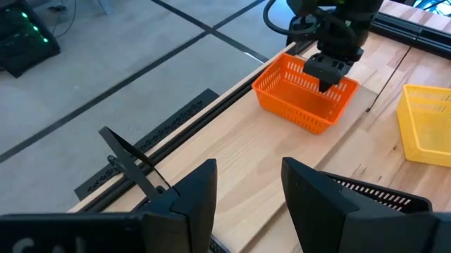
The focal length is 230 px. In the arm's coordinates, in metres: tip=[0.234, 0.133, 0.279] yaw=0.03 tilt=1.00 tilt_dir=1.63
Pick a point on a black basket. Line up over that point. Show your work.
Black basket: at (404, 202)
Going straight down, the gripper lands: below the picture
Gap right in the picture ≈ 0.243 m
Gap up in the picture ≈ 0.066 m
Picture right, in the arm's axes = (cos(yaw), sin(yaw)) = (cos(0.03), sin(0.03)) = (1.000, 0.030)
Picture up, in the arm's axes = (-sin(yaw), cos(yaw)) = (-0.030, 1.000)
Move = gap right × picture right + gap up × picture up = 0.243 × (1.000, 0.030) + 0.066 × (-0.030, 1.000) = (0.241, 0.073) m
Target = tip + move = (0.234, 0.133) + (0.241, 0.073) = (0.475, 0.206) m
Length of the move = √(0.241² + 0.073²) = 0.252 m
Lined up already (within 0.02 m)? 0.252 ≥ 0.02, so no
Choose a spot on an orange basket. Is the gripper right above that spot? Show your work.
Orange basket: at (285, 87)
Going straight down, the gripper lands: below the picture
Gap right in the picture ≈ 0.100 m
Gap up in the picture ≈ 0.308 m
Picture right, in the arm's axes = (cos(yaw), sin(yaw)) = (cos(0.03), sin(0.03)) = (1.000, 0.030)
Picture up, in the arm's axes = (-sin(yaw), cos(yaw)) = (-0.030, 1.000)
Move = gap right × picture right + gap up × picture up = 0.100 × (1.000, 0.030) + 0.308 × (-0.030, 1.000) = (0.091, 0.311) m
Target = tip + move = (0.234, 0.133) + (0.091, 0.311) = (0.325, 0.444) m
Length of the move = √(0.091² + 0.311²) = 0.324 m
Lined up (within 0.02 m)? 0.324 ≥ 0.02, so no
